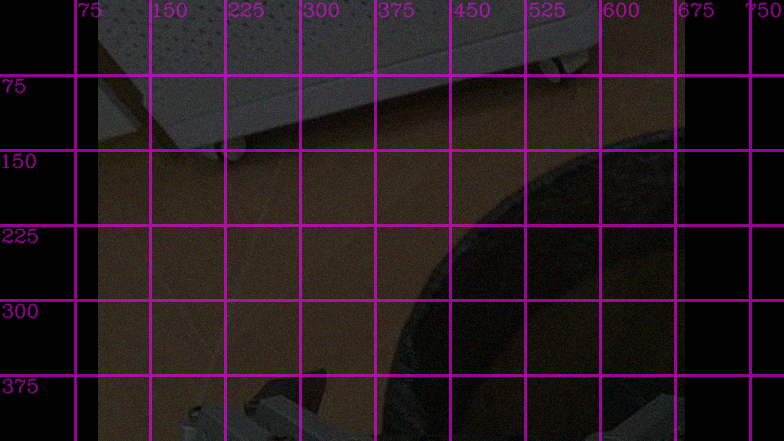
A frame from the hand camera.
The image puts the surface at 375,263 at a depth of 0.657 metres.
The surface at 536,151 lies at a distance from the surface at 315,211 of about 0.277 metres.
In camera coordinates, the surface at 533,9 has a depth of 0.687 metres.
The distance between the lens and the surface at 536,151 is 0.676 metres.
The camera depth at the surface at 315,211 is 0.758 metres.
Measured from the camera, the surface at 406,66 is 0.761 metres away.
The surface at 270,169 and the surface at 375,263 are 0.280 metres apart.
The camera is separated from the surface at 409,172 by 0.744 metres.
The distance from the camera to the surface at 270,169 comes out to 0.862 metres.
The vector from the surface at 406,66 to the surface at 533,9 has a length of 0.168 metres.
